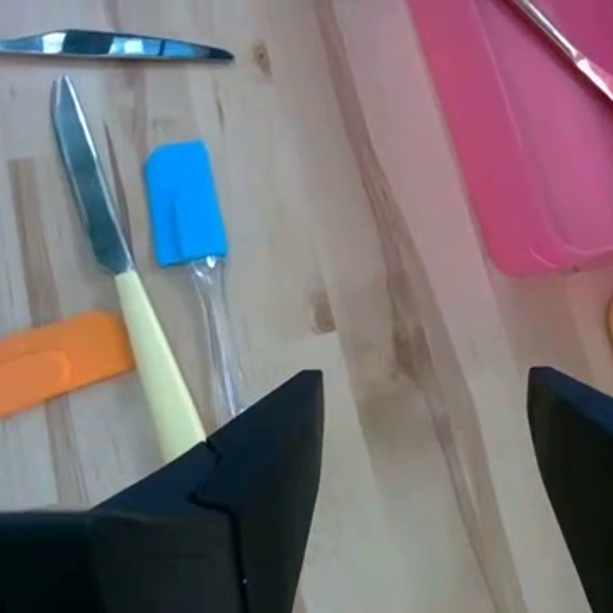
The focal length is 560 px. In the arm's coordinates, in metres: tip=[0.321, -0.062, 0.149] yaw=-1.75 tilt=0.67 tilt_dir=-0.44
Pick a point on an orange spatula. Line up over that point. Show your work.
Orange spatula: pixel (51, 361)
Spot straight below the gripper: (338, 435)
Error right in the picture ≈ -0.124 m
Error up in the picture ≈ 0.027 m
Picture right, in the arm's axes = (cos(yaw), sin(yaw)) = (cos(-1.75), sin(-1.75)) = (-0.178, -0.984)
Picture up, in the arm's axes = (-sin(yaw), cos(yaw)) = (0.984, -0.178)
Move = error right × picture right + error up × picture up = -0.124 × (-0.178, -0.984) + 0.027 × (0.984, -0.178) = (0.049, 0.117) m
Goal = tip + move = (0.321, -0.062) + (0.049, 0.117) = (0.370, 0.055) m
Distance to move = √(0.049² + 0.117²) = 0.127 m
Lined up to begin with (within 0.02 m)? 0.127 ≥ 0.02, so no
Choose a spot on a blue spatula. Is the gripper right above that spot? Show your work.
Blue spatula: pixel (184, 203)
Spot straight below the gripper: (338, 435)
Error right in the picture ≈ -0.078 m
Error up in the picture ≈ 0.105 m
Picture right, in the arm's axes = (cos(yaw), sin(yaw)) = (cos(-1.75), sin(-1.75)) = (-0.178, -0.984)
Picture up, in the arm's axes = (-sin(yaw), cos(yaw)) = (0.984, -0.178)
Move = error right × picture right + error up × picture up = -0.078 × (-0.178, -0.984) + 0.105 × (0.984, -0.178) = (0.117, 0.058) m
Goal = tip + move = (0.321, -0.062) + (0.117, 0.058) = (0.438, -0.004) m
Distance to move = √(0.117² + 0.058²) = 0.131 m
Lined up (within 0.02 m)? 0.131 ≥ 0.02, so no
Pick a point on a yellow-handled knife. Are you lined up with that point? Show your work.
Yellow-handled knife: pixel (128, 315)
Spot straight below the gripper: (338, 435)
Error right in the picture ≈ -0.096 m
Error up in the picture ≈ 0.050 m
Picture right, in the arm's axes = (cos(yaw), sin(yaw)) = (cos(-1.75), sin(-1.75)) = (-0.178, -0.984)
Picture up, in the arm's axes = (-sin(yaw), cos(yaw)) = (0.984, -0.178)
Move = error right × picture right + error up × picture up = -0.096 × (-0.178, -0.984) + 0.050 × (0.984, -0.178) = (0.066, 0.086) m
Goal = tip + move = (0.321, -0.062) + (0.066, 0.086) = (0.387, 0.024) m
Distance to move = √(0.066² + 0.086²) = 0.108 m
Lined up (within 0.02 m)? 0.108 ≥ 0.02, so no
